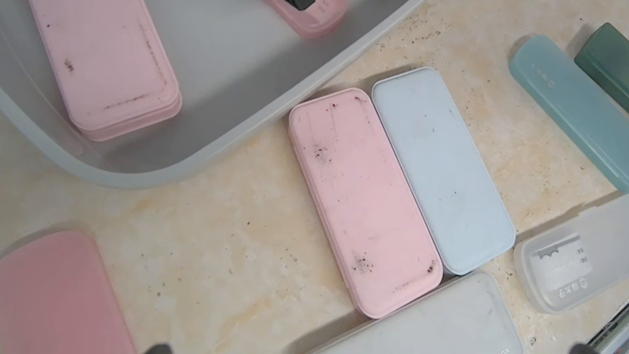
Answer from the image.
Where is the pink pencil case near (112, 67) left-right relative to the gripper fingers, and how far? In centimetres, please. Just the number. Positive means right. -21
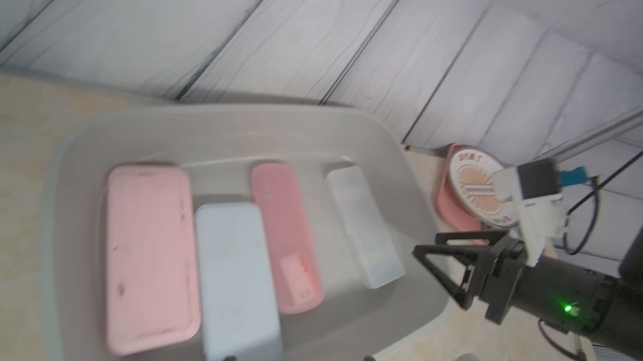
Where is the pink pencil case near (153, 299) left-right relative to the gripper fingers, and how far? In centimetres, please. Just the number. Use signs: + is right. -15
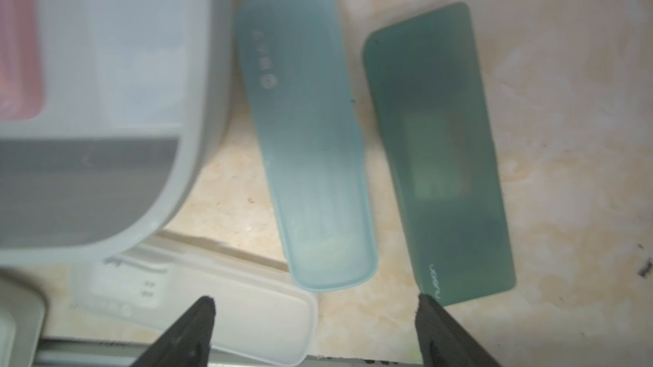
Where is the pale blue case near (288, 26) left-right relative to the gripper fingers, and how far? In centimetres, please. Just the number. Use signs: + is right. -2
